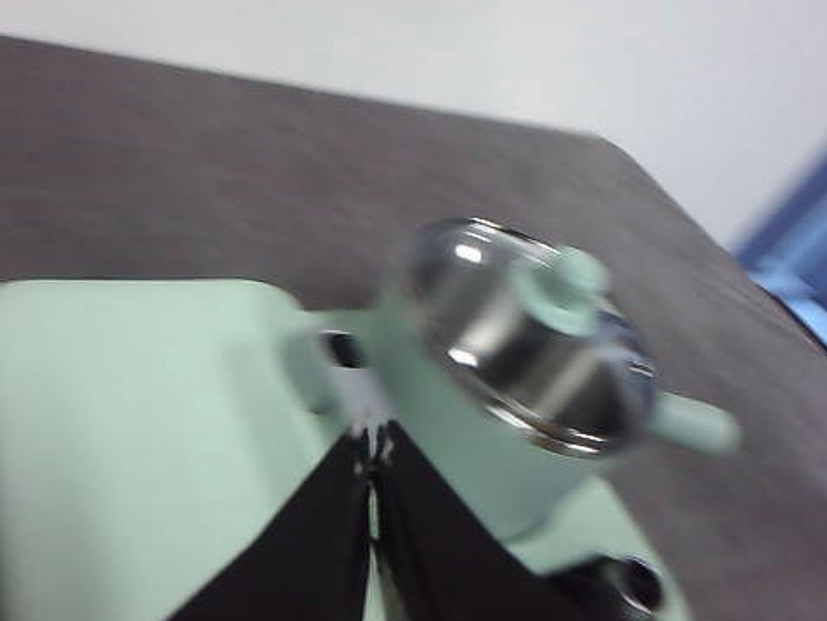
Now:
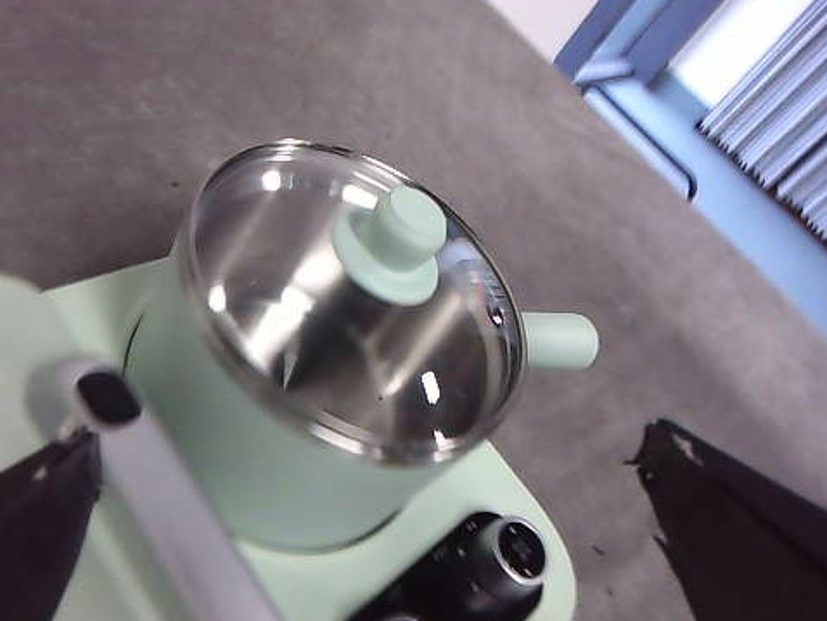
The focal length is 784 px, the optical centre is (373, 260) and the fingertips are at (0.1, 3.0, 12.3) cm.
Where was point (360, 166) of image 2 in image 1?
[535, 249]
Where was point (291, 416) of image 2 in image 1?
[473, 394]
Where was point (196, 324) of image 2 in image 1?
[406, 330]
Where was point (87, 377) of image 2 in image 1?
[331, 336]
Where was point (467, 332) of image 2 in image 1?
[612, 376]
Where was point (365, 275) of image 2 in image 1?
[537, 311]
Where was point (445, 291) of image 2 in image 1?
[597, 341]
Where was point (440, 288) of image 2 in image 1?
[593, 337]
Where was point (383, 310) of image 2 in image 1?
[548, 341]
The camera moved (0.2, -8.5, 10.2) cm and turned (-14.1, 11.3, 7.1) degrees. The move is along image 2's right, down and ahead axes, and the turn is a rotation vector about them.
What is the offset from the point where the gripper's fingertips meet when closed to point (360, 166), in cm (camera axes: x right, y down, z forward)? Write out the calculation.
Same point in image 1: (535, 249)
Lens distortion: small
With the camera's turn undone = (535, 249) rotated by (14.1, -11.3, -7.1) degrees = (366, 43)
Disparity in y = 43 - 166 = -123 px
Pixels from centre = 43 - 260 = -217 px
Depth = (focal length × move down - pixels from centre × move ahead) / disparity = (784 × (-8.5) - (-217) × 10.2) / (-123) = (-6664 - (-2213.4)) / (-123) = -4450.6 / (-123) = 36.2 cm
Right of the camera = (x - centre x) × depth / focal length = (360 - 373) × 36.2 / 784 = -0.6 cm
Down from the camera = (y - centre y) × depth / focal length = (166 - 260) × 36.2 / 784 = -4.3 cm
Offset = (right, down, depth) - fingertips = (-0.6, -4.3, 36.2) - (0.1, 3.0, 12.3) = (-0.7, -7.3, 23.9) cm
Between the fingers? no
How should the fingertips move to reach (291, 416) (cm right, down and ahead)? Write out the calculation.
Same point in image 1: (473, 394)
Lens distortion: small
With the camera's turn undone = (473, 394) rotated by (14.1, -11.3, -7.1) degrees = (321, 196)
Disparity in y = 196 - 416 = -220 px
Pixels from centre = 196 - 260 = -64 px
Depth = (focal length × move down - pixels from centre × move ahead) / disparity = (784 × (-8.5) - (-64) × 10.2) / (-220) = (-6664 - (-652.8)) / (-220) = -6011.2 / (-220) = 27.3 cm
Right of the camera = (x - centre x) × depth / focal length = (291 - 373) × 27.3 / 784 = -2.9 cm
Down from the camera = (y - centre y) × depth / focal length = (416 - 260) × 27.3 / 784 = 5.4 cm
Offset = (right, down, depth) - fingertips = (-2.9, 5.4, 27.3) - (0.1, 3.0, 12.3) = (-3.0, 2.4, 15.0) cm
Between the fingers? no
